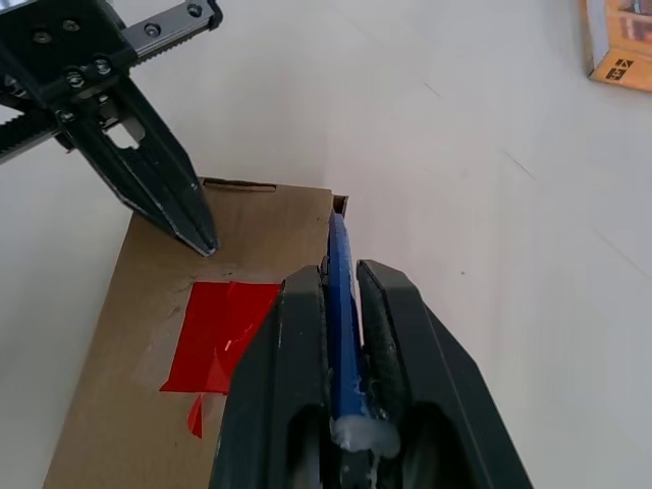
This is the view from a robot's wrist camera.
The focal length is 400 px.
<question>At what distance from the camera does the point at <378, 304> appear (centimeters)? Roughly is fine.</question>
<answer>about 7 cm</answer>
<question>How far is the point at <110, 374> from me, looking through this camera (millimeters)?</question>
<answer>about 154 mm</answer>
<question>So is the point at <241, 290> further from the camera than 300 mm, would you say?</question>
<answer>no</answer>
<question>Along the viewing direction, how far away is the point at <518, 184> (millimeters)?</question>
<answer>about 282 mm</answer>
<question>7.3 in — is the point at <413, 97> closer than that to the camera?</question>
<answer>no</answer>
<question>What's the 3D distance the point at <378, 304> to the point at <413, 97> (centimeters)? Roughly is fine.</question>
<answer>about 28 cm</answer>
